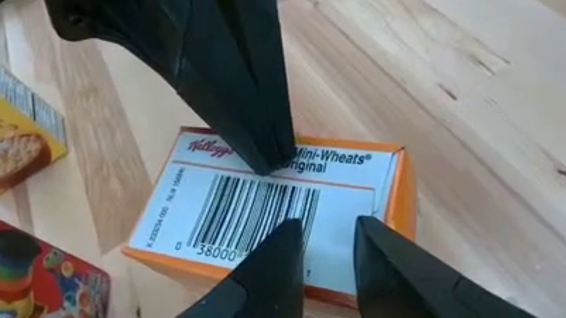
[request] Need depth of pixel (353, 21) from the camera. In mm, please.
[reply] 268mm, roughly.
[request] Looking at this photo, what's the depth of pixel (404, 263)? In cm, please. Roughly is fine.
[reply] The camera is 8cm from pixel (404, 263).
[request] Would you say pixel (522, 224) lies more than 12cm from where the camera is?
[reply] yes
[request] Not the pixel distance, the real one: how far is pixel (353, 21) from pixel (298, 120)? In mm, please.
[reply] ~72mm
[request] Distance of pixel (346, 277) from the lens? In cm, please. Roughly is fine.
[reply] Depth: 10cm.
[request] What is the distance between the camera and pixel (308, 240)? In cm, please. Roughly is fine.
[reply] It's 11cm away.
